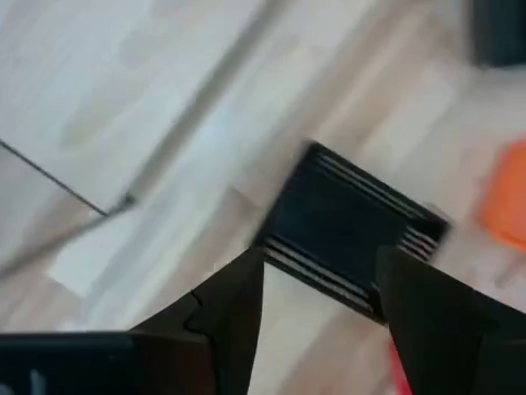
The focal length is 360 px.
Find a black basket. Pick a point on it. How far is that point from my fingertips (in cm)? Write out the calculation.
Where the fingertips would meet: at (319, 263), depth ≈ 11.0 cm
Black basket: at (350, 229), depth ≈ 33.5 cm
Ahead = object depth − fingertip depth = 33.5 − 11.0 = 22.5 cm
Right of the fingertips ≈ 4.9 cm
Down from the fingertips ≈ 0.8 cm
Total distance = √(ahead² + right² + down²) = √(22.5² + 4.9² + 0.8²) = 23.0 cm
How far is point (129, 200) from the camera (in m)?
0.350
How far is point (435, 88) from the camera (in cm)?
35.6
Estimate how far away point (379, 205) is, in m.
0.333
